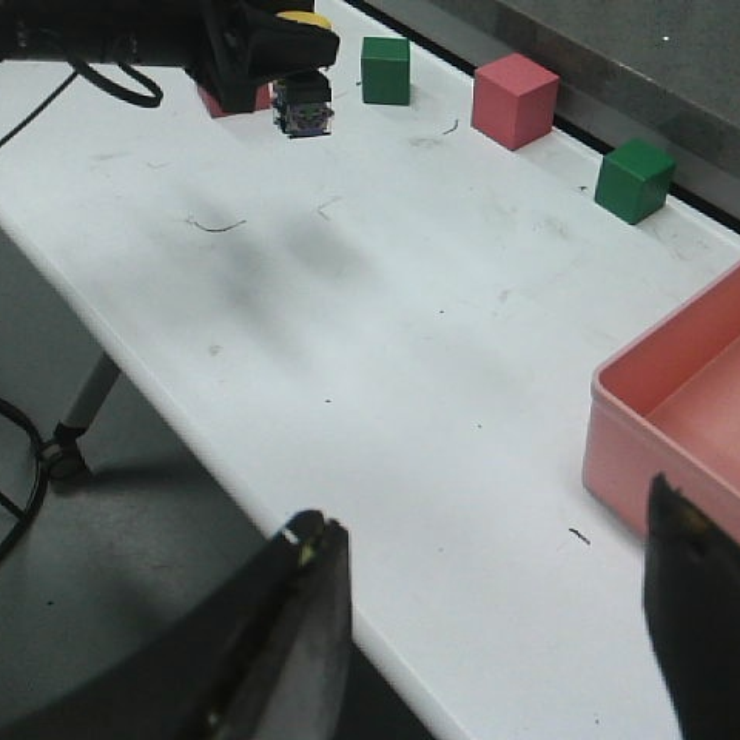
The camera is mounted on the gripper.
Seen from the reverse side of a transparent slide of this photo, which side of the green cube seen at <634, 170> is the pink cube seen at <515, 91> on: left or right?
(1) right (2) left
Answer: (1)
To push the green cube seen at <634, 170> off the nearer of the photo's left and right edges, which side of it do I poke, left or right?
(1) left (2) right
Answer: (1)
